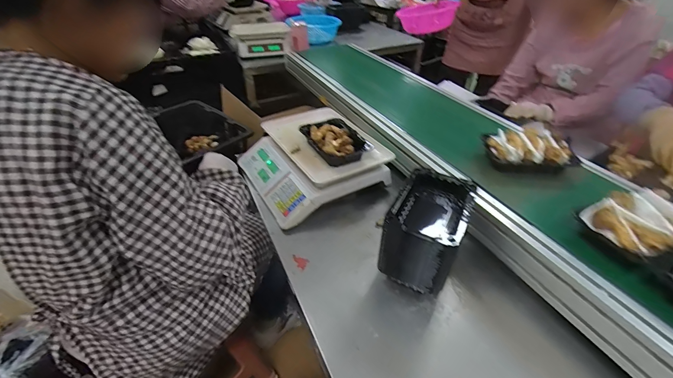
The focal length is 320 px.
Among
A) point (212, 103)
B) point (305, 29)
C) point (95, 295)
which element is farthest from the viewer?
point (305, 29)

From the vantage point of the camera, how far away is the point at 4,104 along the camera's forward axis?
0.356 m

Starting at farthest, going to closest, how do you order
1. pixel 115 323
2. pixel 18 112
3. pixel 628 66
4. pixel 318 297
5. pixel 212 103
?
1. pixel 212 103
2. pixel 628 66
3. pixel 318 297
4. pixel 115 323
5. pixel 18 112

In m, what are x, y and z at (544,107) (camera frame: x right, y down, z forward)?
(0.781, -0.305, 1.211)

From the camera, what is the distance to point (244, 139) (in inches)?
39.57

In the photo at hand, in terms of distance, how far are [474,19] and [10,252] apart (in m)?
2.139

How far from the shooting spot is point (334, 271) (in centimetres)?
67.1

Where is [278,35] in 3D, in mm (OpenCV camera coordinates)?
(-295, -787, 1649)

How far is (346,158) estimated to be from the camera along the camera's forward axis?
798 millimetres

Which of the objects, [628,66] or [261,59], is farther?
[261,59]

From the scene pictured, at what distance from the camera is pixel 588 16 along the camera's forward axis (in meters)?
1.432

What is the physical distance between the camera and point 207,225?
481 mm

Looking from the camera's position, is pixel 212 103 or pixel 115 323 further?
pixel 212 103

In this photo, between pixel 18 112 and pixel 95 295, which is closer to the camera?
pixel 18 112

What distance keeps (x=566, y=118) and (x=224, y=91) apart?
137.4cm

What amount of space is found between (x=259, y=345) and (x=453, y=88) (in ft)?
5.627

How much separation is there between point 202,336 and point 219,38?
202.8cm

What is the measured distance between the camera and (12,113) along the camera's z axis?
1.157ft

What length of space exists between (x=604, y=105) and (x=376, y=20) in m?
1.714

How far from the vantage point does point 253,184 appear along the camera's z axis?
2.853ft

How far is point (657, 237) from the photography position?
50.5cm

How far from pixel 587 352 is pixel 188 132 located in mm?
1124

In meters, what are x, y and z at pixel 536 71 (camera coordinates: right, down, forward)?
(0.880, -0.518, 1.421)
